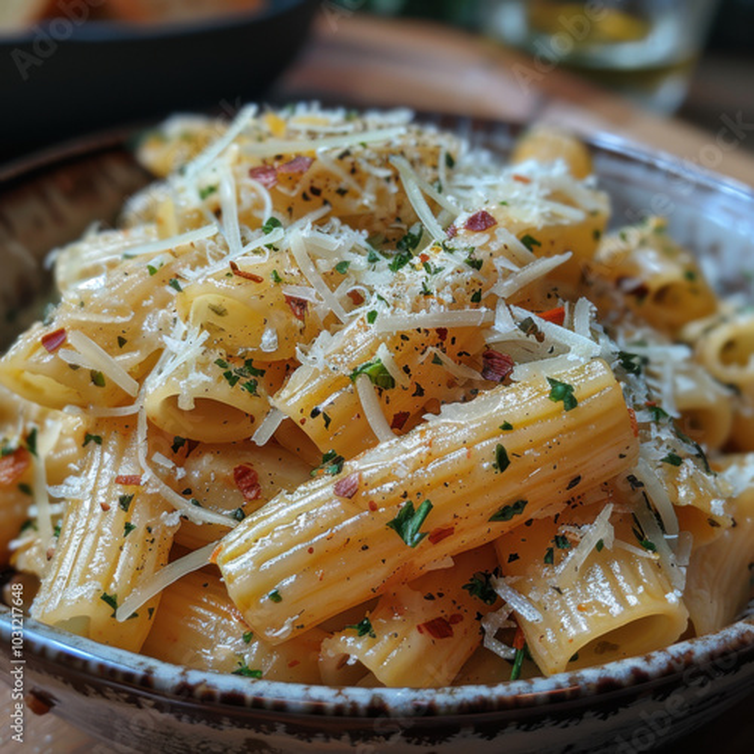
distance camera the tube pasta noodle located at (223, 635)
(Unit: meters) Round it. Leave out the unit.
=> 0.16
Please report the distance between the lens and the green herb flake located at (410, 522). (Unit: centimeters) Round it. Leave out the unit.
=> 15
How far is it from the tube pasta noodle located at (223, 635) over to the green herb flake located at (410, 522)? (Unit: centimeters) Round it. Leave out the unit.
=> 3
